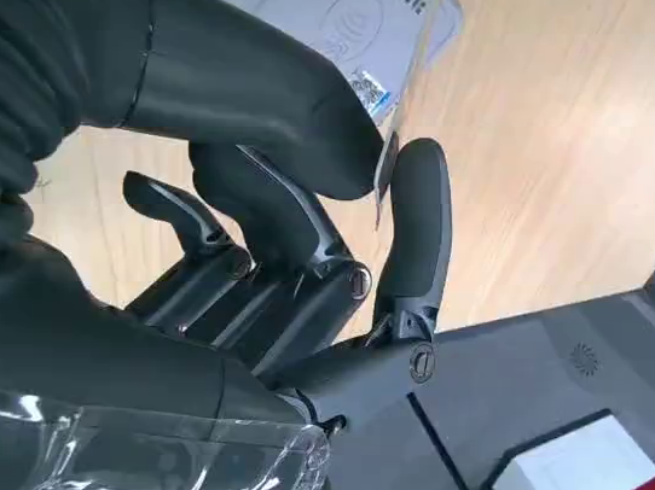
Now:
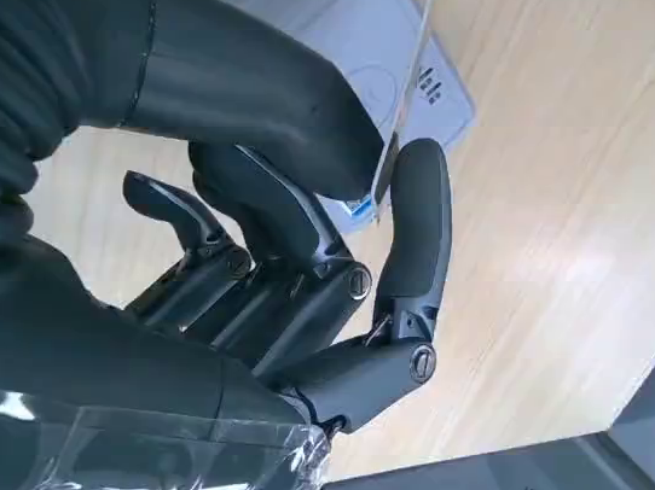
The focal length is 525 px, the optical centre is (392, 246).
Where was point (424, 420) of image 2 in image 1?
[458, 291]
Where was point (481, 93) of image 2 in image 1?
out of view
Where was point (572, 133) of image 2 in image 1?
[574, 11]
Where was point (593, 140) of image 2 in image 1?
[599, 14]
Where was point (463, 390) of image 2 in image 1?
[491, 263]
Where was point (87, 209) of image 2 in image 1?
[140, 146]
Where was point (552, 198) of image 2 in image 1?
[560, 78]
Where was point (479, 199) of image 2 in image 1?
[484, 90]
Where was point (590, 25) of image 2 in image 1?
out of view
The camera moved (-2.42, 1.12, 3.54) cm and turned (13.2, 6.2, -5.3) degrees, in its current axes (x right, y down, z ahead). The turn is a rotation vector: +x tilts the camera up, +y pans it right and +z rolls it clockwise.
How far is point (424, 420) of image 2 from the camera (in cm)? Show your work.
Same point in image 1: (458, 291)
Lens distortion: small
Corrected for the turn = (458, 291) rotated by (-13.2, -6.2, 5.3) degrees = (392, 420)
Disparity in x = 392 - 424 = -32 px
Pixels from centre = 392 - 392 = 0 px
Depth = (focal length · move right - pixels from centre · move ahead) / disparity = (525 · (-2.42) - 0 · 3.54) / (-32) = (-1270.5 - 0) / (-32) = -1270.5 / (-32) = 39.7 cm
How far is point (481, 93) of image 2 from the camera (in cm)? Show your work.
Same point in image 1: out of view, so can't triangulate
Depth ≈ 26.5 cm
